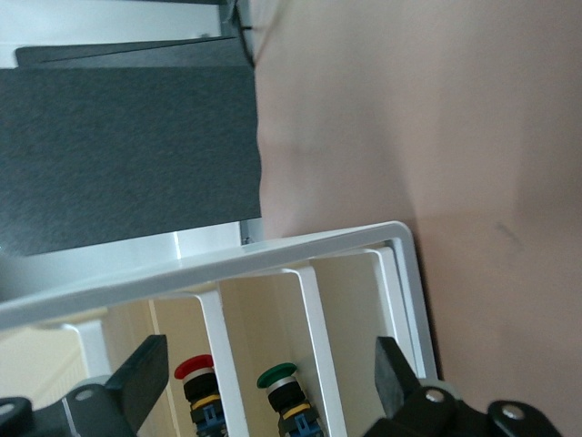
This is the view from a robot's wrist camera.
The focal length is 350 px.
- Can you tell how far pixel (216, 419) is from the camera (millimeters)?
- Pixel (216, 419) sits about 284 mm away.
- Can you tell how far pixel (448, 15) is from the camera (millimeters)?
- Pixel (448, 15) sits about 211 mm away.
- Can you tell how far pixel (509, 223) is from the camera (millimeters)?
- Pixel (509, 223) sits about 195 mm away.
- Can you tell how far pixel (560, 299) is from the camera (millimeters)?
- Pixel (560, 299) sits about 175 mm away.
